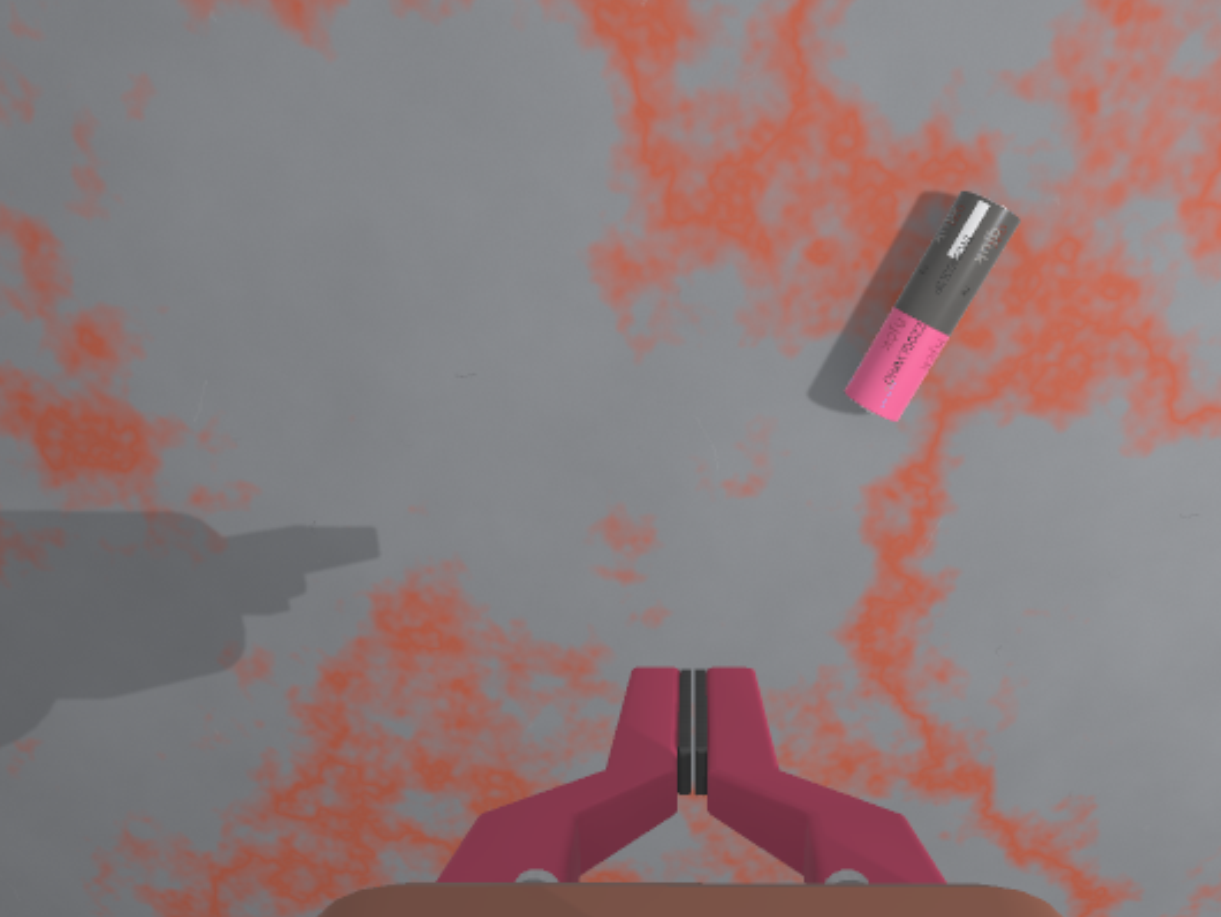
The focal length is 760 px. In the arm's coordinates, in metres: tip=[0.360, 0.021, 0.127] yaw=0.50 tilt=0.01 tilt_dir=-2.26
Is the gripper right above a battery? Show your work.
Battery: pixel (931, 305)
Going straight down, the gripper lands at: (697, 473)
Error right in the image ~ 0.066 m
Error up in the image ~ 0.058 m
Image right, in the arm's axes = (cos(yaw), sin(yaw)) = (cos(0.50), sin(0.50)) = (0.878, 0.479)
Image up, in the arm's axes = (-sin(yaw), cos(yaw)) = (-0.479, 0.878)
Move = error right * image right + error up * image up = 0.066 * (0.878, 0.479) + 0.058 * (-0.479, 0.878) = (0.030, 0.083) m
Target = tip + move = (0.360, 0.021) + (0.030, 0.083) = (0.390, 0.104) m
Distance to move = sqrt(0.030**2 + 0.083**2) = 0.088 m
Lined up (within 0.02 m)? 0.088 >= 0.02, so no
